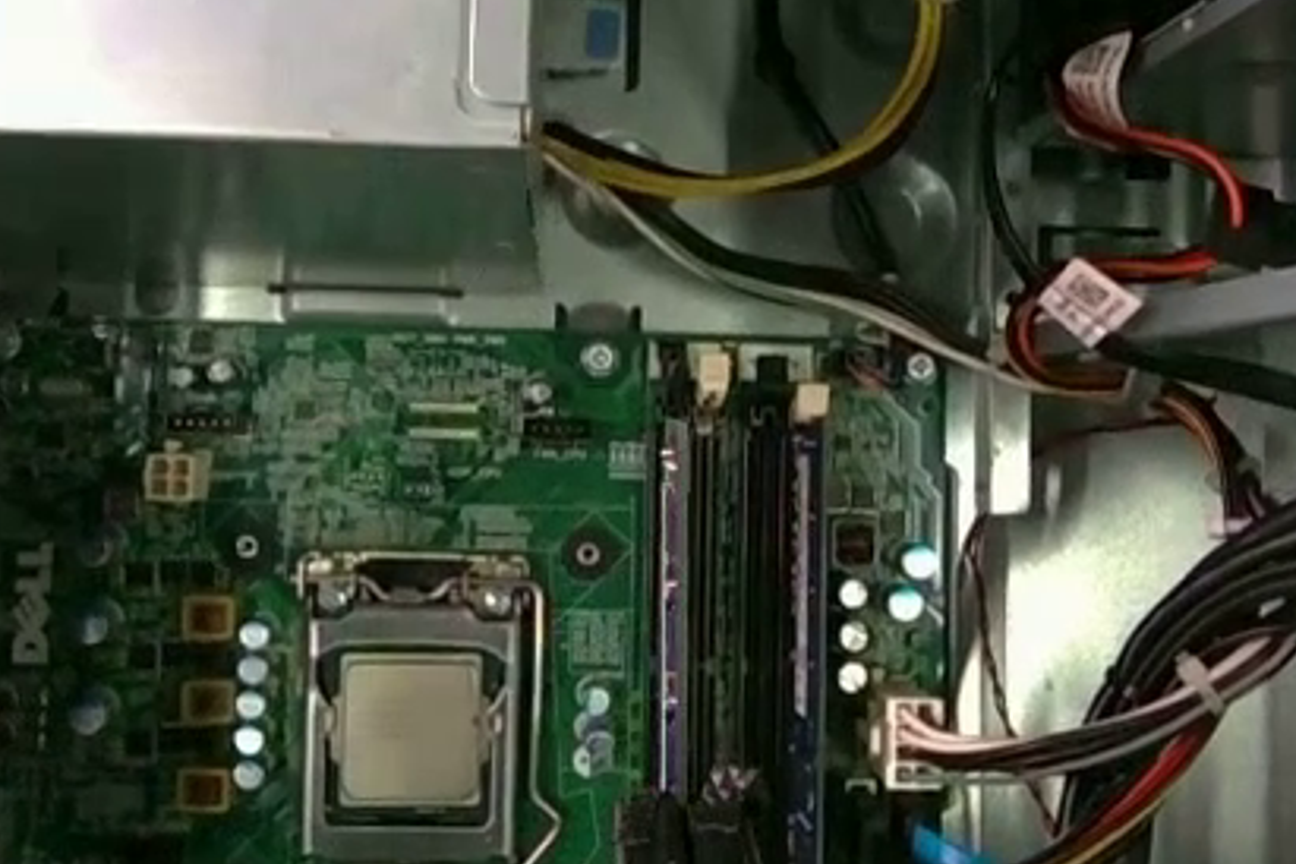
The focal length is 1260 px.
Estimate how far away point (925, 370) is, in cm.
28.3
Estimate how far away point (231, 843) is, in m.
0.27
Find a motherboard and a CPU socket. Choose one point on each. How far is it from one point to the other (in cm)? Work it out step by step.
Motherboard: pixel (291, 641), depth: about 27.3 cm
CPU socket: pixel (417, 654), depth: about 27.0 cm
Offset in the image plane: about 2.8 cm
Depth offset = 27.3 - 27.0 = 0.3 cm
Distance = sqrt(offset in the image plane^2 + depth offset^2) = sqrt(2.8^2 + 0.3^2) = 2.8 cm
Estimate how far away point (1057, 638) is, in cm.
29.7
